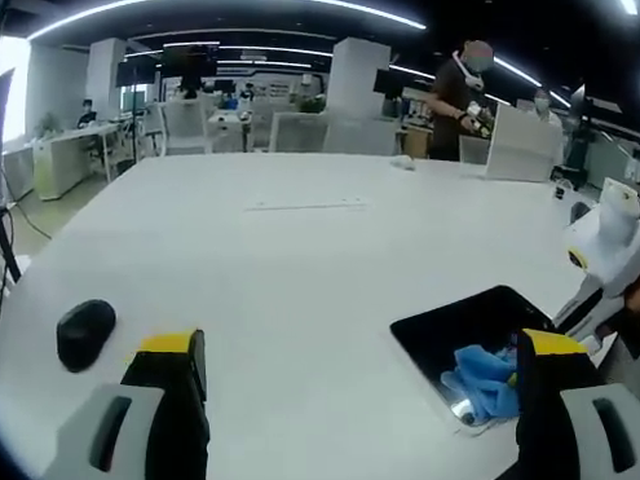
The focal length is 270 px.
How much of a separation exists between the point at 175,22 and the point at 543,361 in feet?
19.833

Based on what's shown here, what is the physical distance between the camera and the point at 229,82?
16.221 feet

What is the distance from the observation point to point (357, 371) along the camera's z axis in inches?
10.03

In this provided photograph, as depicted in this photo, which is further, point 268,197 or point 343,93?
point 343,93

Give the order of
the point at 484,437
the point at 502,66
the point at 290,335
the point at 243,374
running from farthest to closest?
the point at 502,66 > the point at 290,335 > the point at 243,374 > the point at 484,437

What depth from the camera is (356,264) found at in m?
0.438

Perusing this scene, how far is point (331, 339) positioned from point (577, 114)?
2391 millimetres

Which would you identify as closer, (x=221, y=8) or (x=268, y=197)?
(x=268, y=197)

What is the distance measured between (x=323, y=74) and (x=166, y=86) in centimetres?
341.5

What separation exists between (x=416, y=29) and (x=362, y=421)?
550.2cm

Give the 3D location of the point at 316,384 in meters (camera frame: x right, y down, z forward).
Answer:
(-0.008, 0.140, 0.239)

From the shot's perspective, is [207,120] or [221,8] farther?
[221,8]

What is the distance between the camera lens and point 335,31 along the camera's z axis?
4.194 m

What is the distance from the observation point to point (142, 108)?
2.888 meters

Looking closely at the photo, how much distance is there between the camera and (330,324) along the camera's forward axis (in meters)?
0.317

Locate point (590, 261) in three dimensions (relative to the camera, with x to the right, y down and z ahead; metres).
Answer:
(0.211, 0.022, 0.137)

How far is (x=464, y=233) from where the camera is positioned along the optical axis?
566 mm

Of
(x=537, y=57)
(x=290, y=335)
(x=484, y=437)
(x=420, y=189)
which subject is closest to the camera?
(x=484, y=437)

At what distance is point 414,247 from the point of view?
49.6 cm

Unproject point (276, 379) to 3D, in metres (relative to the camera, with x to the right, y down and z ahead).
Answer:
(-0.047, 0.136, 0.242)

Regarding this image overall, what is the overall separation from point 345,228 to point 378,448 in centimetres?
43.0

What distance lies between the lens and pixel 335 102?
14.702 ft

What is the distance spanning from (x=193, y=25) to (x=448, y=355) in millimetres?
6063
